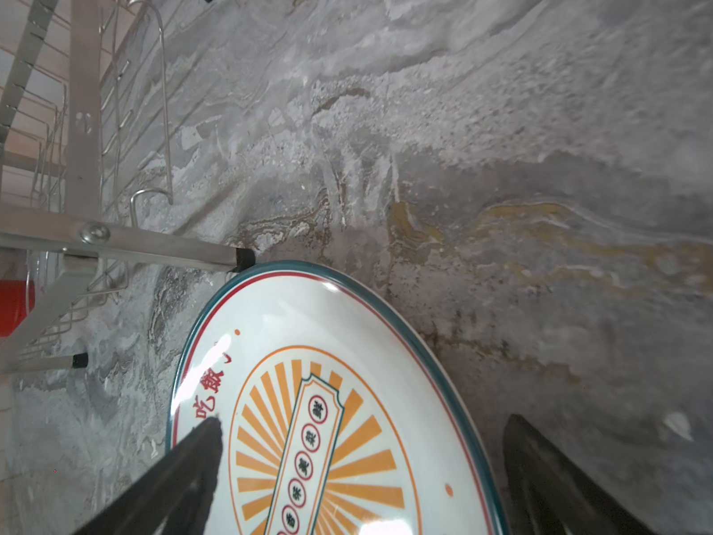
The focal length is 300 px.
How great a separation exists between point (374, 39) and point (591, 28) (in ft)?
0.314

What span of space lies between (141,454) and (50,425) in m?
0.279

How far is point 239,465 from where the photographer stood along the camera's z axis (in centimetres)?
18.2

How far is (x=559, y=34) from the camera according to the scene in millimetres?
107

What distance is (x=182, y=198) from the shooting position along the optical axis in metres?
0.255

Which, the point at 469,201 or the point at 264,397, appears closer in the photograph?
the point at 469,201

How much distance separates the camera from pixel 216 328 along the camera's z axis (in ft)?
0.603

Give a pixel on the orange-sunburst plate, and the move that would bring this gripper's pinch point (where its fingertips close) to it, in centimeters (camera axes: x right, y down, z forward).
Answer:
[324, 417], offset (-1.6, 2.0, 5.2)

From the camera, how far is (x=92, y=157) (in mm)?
152

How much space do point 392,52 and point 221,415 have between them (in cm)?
21.9

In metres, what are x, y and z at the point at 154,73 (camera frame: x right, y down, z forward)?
(-0.207, -0.187, 0.307)

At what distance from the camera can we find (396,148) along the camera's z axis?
5.60 inches

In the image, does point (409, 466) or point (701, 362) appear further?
point (409, 466)

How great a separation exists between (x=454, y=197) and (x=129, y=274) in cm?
32.6

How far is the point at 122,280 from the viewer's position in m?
0.313

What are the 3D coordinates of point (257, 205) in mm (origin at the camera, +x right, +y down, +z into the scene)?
(-66, -38, 198)

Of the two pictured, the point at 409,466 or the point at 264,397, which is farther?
the point at 264,397

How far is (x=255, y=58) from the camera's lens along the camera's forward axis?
0.212 meters
